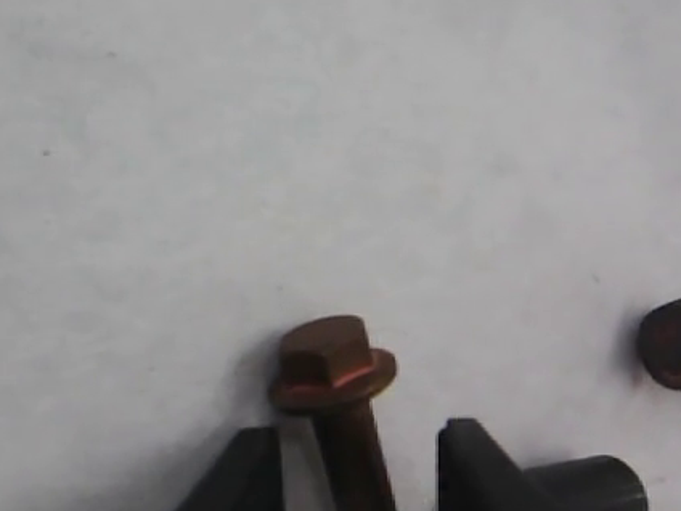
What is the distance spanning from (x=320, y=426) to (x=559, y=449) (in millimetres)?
56

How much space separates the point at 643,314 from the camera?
0.529ft

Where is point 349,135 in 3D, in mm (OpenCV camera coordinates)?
(1, -20, 130)

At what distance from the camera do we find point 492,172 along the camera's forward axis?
0.14 metres

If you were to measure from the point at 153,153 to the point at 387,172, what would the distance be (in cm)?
4.0

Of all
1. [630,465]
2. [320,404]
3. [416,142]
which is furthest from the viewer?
[630,465]

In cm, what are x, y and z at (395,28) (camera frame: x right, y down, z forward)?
(0.9, -3.9, 13.5)

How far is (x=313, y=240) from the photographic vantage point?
126mm

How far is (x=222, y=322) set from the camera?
4.65 inches

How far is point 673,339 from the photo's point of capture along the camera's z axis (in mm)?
156

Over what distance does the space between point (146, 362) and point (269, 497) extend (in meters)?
0.03

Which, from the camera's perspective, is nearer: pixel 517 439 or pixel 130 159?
pixel 130 159

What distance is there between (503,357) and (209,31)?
0.07m

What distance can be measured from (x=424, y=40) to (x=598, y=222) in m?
0.05

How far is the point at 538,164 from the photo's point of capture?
15.0 cm

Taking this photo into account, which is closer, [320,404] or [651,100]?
[320,404]

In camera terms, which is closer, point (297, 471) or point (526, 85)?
point (297, 471)

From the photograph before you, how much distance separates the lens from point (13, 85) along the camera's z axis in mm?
106

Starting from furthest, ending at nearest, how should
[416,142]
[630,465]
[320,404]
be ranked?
[630,465] → [416,142] → [320,404]

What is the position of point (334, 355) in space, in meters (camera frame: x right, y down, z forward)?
(-0.001, 0.014, 0.113)

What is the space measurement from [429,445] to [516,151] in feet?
0.18

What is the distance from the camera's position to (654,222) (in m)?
0.16

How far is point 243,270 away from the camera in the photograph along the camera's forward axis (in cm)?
12.0
